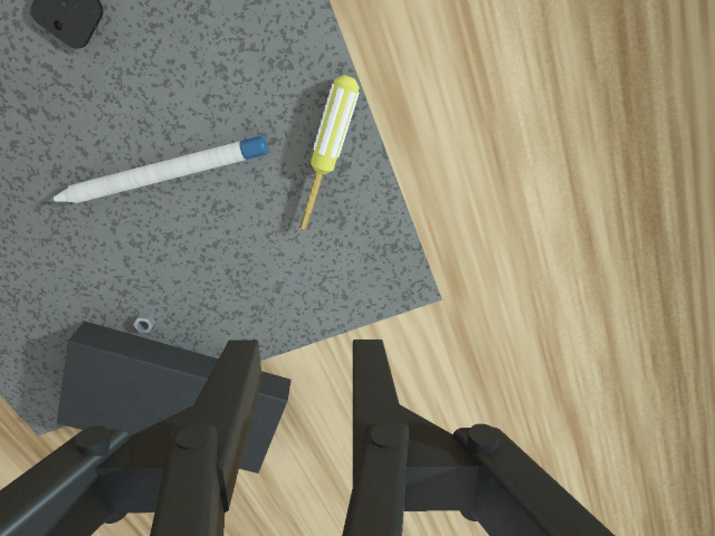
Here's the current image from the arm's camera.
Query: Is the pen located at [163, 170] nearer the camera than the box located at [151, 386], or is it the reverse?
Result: The pen
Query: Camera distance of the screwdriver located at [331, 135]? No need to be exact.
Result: 25 cm
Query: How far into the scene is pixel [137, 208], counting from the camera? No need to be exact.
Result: 27 cm
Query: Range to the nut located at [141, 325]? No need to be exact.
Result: 31 cm
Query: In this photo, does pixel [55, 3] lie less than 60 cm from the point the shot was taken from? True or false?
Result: True
